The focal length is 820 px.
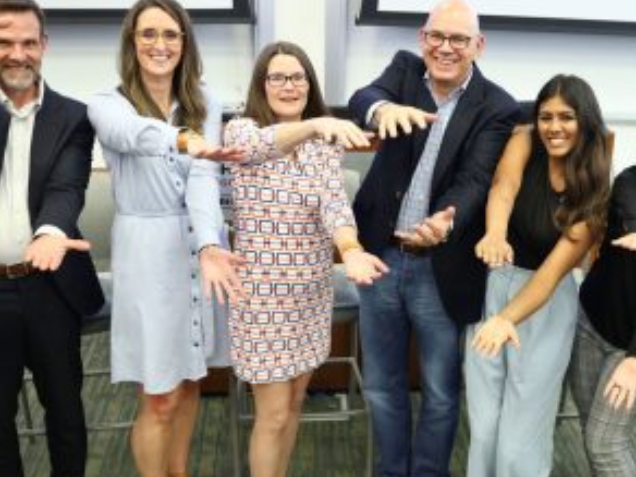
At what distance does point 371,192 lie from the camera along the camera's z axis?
2.43m

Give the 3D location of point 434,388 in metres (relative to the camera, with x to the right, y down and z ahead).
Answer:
(0.37, 0.47, 2.51)

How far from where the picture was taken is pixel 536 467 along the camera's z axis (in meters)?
2.32

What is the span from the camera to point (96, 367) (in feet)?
12.9

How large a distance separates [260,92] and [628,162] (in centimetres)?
398

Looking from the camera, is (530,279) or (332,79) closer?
(530,279)

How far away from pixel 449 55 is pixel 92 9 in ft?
10.3

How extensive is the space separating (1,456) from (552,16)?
401cm

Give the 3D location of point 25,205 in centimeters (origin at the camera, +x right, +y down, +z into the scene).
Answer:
(-76, -8, 226)

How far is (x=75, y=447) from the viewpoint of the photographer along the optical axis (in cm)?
255

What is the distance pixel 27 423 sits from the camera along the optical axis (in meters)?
3.28

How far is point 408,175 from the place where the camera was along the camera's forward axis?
2.35 metres

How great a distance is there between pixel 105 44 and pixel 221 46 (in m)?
0.65

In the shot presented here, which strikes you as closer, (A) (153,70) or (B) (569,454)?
(A) (153,70)

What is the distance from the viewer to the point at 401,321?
8.12ft

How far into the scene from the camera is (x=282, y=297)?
88.8 inches

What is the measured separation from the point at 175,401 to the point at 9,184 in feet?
2.54

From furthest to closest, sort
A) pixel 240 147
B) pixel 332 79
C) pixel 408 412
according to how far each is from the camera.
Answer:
pixel 332 79 > pixel 408 412 > pixel 240 147

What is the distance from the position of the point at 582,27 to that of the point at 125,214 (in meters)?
3.68

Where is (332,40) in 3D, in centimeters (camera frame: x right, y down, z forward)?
(10, -119, 502)

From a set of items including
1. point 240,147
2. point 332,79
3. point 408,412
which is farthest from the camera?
point 332,79

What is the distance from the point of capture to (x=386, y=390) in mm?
2592

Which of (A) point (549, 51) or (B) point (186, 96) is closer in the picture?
(B) point (186, 96)
